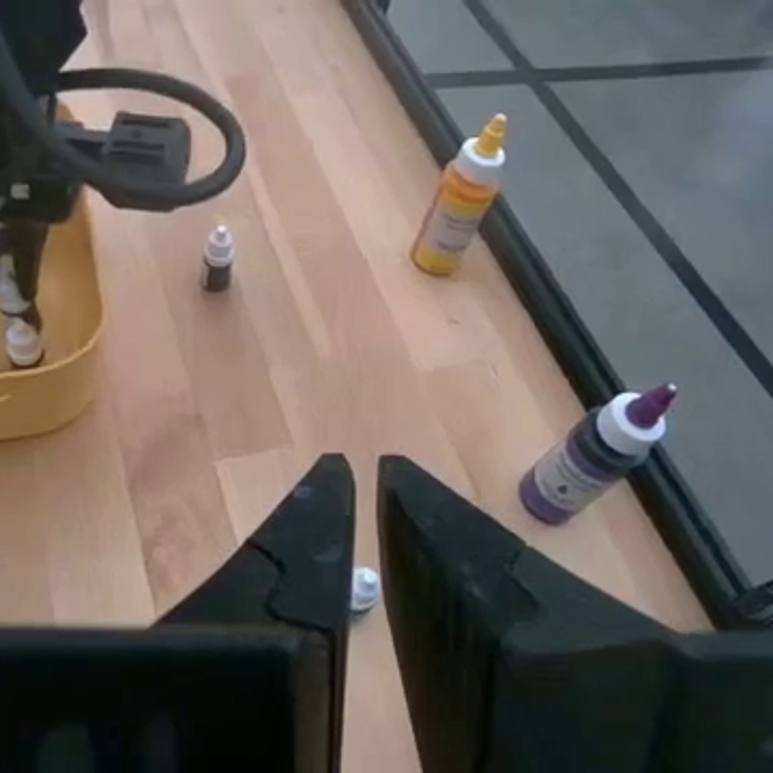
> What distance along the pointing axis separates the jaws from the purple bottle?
around 20.8cm
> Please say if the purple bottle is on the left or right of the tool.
right
